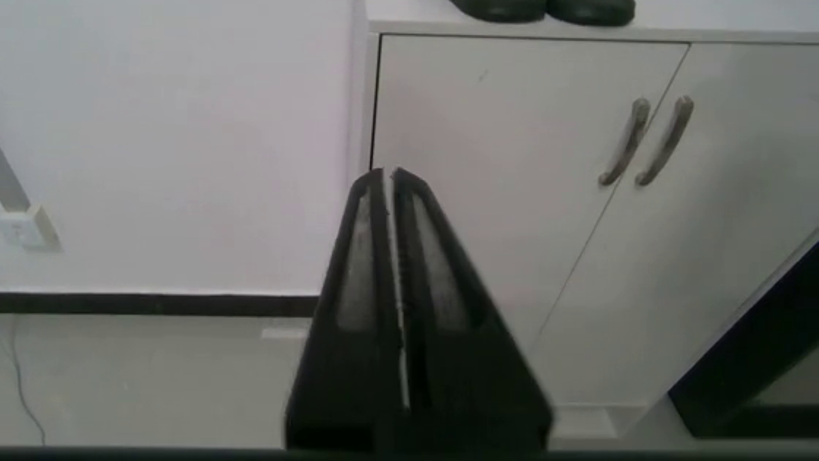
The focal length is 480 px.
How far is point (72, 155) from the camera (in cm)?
82.4
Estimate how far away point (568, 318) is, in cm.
68.4
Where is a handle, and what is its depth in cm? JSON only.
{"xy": [641, 104], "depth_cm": 44.5}
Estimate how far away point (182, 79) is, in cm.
74.4
